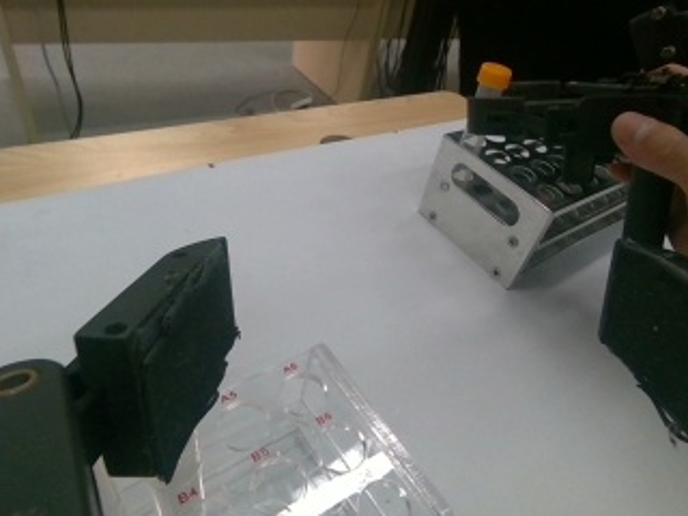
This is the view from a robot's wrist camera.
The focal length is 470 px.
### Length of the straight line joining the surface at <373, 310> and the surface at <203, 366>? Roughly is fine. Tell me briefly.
Close to 9 in.

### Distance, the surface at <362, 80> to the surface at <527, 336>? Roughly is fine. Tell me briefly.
Looks like 69 in.

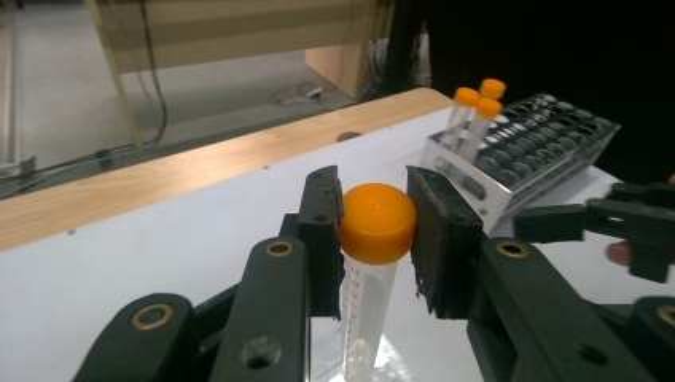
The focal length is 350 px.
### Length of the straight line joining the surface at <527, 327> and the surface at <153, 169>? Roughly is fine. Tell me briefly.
Close to 18 in.

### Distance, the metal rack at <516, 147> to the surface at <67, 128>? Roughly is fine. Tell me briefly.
Looks like 75 in.

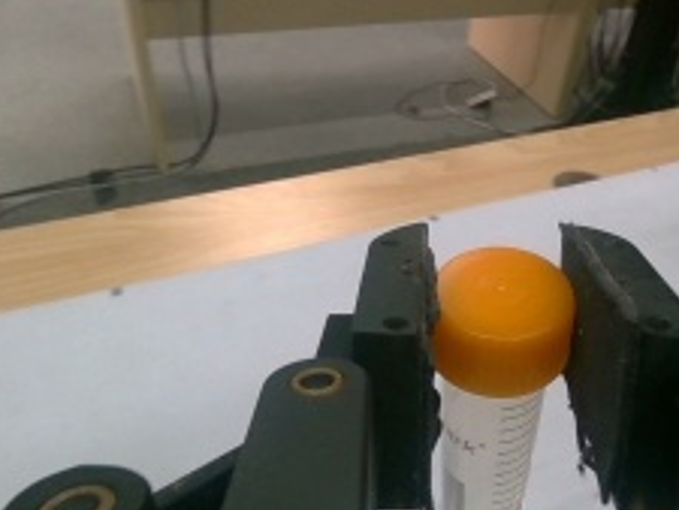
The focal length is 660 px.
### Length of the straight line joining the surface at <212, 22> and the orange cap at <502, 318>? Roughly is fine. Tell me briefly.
Close to 59 in.

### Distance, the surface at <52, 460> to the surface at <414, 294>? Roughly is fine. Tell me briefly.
Looks like 10 in.

